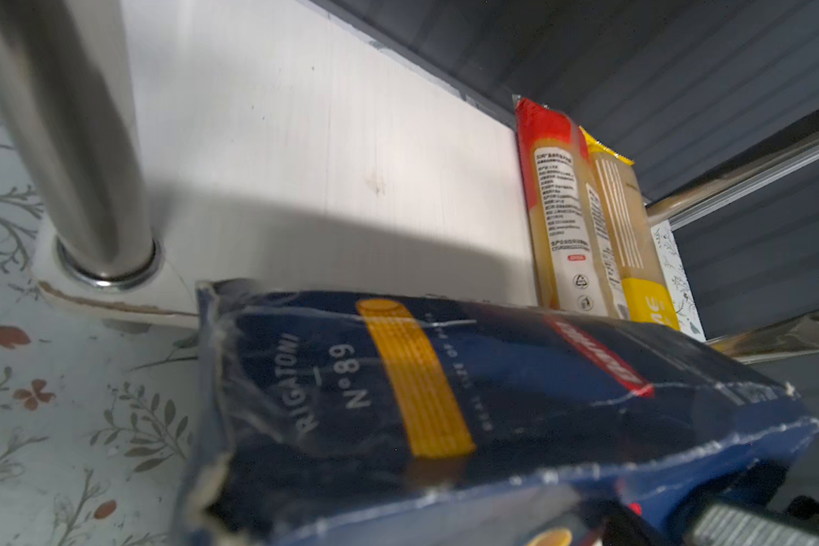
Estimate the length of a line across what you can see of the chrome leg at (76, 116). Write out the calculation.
Physical size ≈ 2.2 cm
Edge pixels: (15, 146), (112, 100)
Apparent size = √((112 − 15)² + (146 − 100)²) = 107 px
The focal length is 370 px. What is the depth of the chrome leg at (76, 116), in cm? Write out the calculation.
Depth = focal length × physical size ÷ apparent size = 370 × 2.2 ÷ 107 = 7.6 cm
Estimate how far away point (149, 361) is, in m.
0.186
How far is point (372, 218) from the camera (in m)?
0.209
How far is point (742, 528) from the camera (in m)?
0.106
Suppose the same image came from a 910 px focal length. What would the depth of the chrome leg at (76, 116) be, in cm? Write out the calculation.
Depth = focal length × physical size ÷ apparent size = 910 × 2.2 ÷ 107 = 18.7 cm
